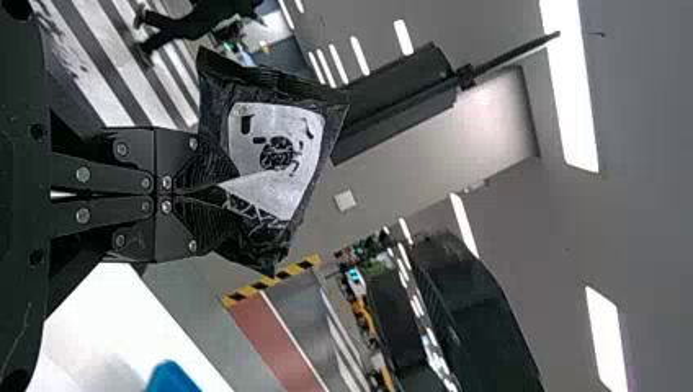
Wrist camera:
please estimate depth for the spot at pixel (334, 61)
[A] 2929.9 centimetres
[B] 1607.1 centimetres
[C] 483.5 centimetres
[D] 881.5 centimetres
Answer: D
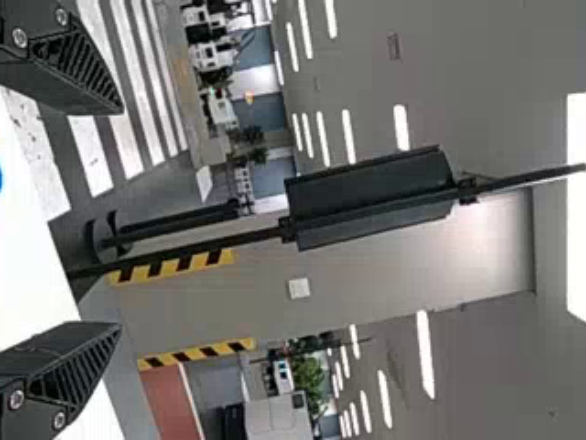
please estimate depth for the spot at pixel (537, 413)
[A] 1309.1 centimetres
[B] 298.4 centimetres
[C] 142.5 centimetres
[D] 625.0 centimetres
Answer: B
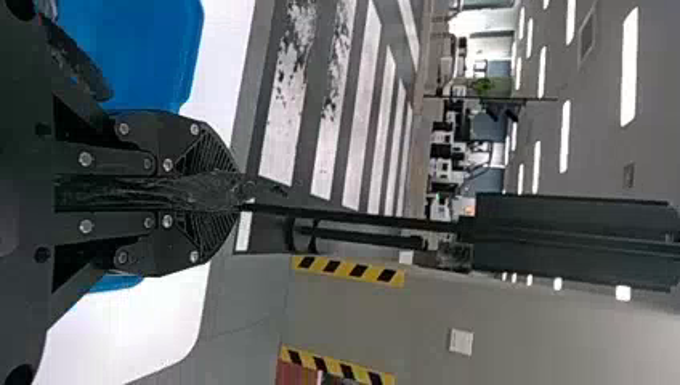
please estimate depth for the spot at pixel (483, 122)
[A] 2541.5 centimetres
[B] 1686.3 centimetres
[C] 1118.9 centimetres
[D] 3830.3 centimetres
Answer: C
